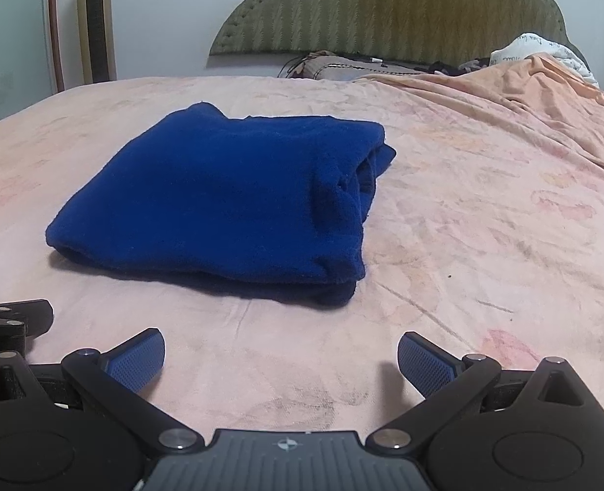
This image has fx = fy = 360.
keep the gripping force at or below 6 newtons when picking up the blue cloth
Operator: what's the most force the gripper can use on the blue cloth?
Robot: 6 newtons
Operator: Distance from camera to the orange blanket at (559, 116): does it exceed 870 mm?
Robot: no
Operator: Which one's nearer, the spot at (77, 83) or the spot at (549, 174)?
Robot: spot at (549, 174)
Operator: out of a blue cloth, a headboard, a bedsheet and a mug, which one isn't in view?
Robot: mug
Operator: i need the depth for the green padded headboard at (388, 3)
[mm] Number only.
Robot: 1273
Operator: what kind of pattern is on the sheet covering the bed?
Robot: faded pinkish floral print
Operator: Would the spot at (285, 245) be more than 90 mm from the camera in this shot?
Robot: yes
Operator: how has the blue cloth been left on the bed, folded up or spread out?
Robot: folded up
